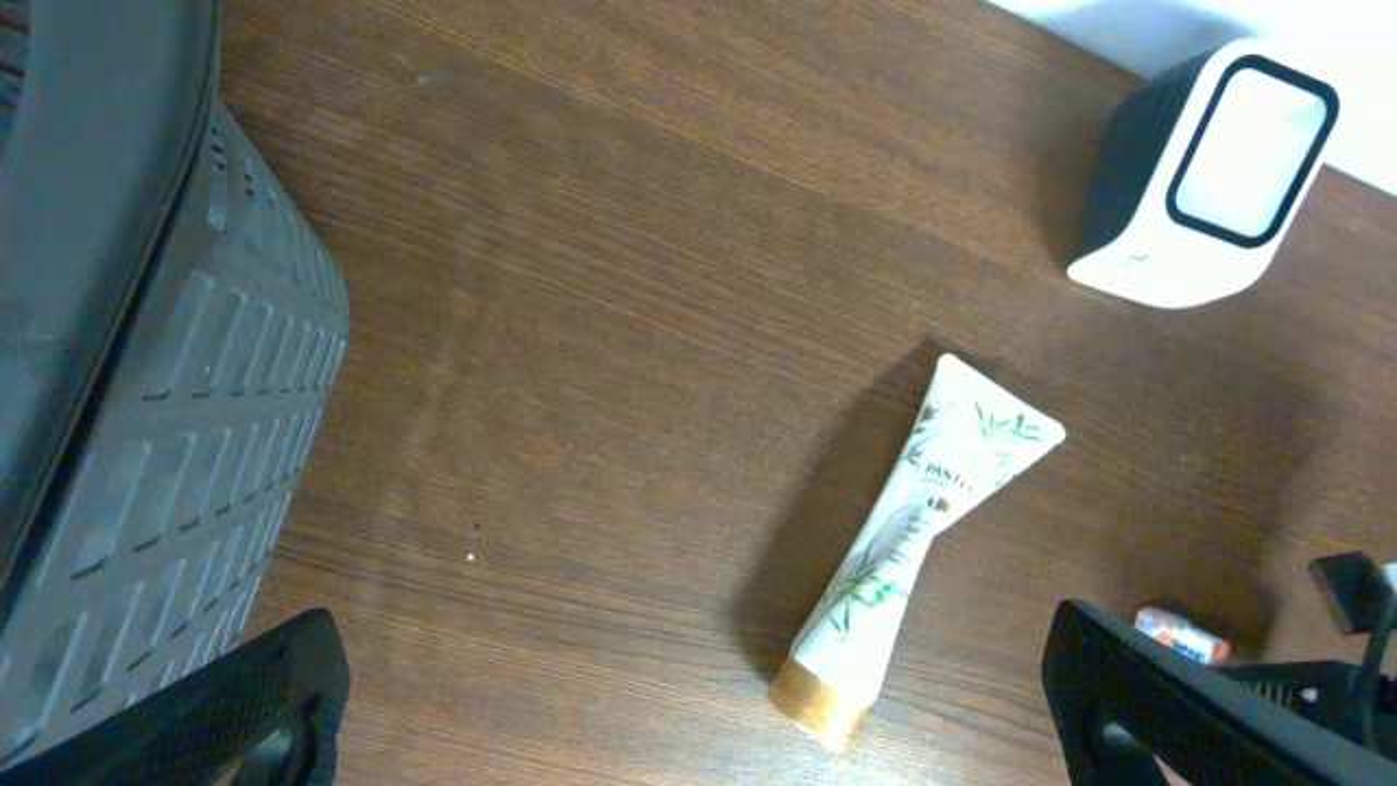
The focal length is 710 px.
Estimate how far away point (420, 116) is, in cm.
35.8
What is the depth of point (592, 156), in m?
0.376
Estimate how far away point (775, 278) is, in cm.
39.5
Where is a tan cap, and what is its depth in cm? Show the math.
Pixel: (802, 697)
Endpoints: (775, 680), (851, 731)
Size in pixels = √((851 - 775)² + (731 - 680)²) = 92 px
Actual size ≈ 4.4 cm
Depth = focal length × actual size / size in pixels = 710 × 4.4 / 92 = 34.0 cm
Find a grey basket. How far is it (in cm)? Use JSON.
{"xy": [138, 581], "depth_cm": 16.5}
